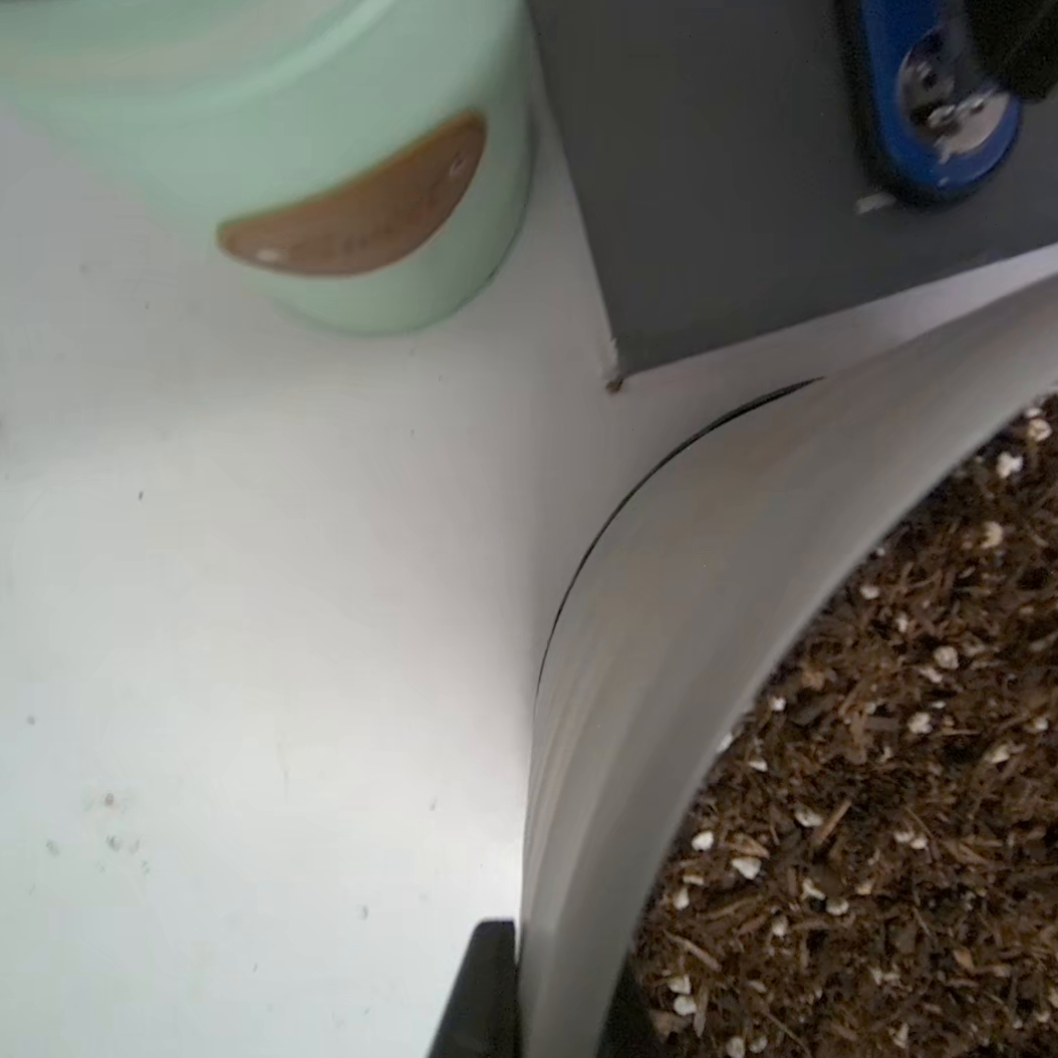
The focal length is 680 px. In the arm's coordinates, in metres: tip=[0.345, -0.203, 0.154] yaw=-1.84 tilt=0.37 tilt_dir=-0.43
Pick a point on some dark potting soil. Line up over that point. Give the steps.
Dark potting soil: at (1048, 856)
Going straight down, the gripper lands at: (552, 954)
Gap right in the picture ≈ 0.126 m
Gap up in the picture ≈ -0.022 m (as if seen from straight overhead; perspective puts the point's pixel above the landing spot)
Picture right, in the arm's axes = (cos(yaw), sin(yaw)) = (cos(-1.84), sin(-1.84)) = (-0.266, -0.964)
Picture up, in the arm's axes = (-sin(yaw), cos(yaw)) = (0.964, -0.266)
Move = gap right × picture right + gap up × picture up = 0.126 × (-0.266, -0.964) + (-0.022) × (0.964, -0.266) = (-0.055, -0.116) m
Goal = tip + move = (0.345, -0.203) + (-0.055, -0.116) = (0.290, -0.319) m
Distance to move = √((-0.055)² + (-0.116)²) = 0.128 m
Lined up before moving (within 0.02 m)? 0.128 ≥ 0.02, so no
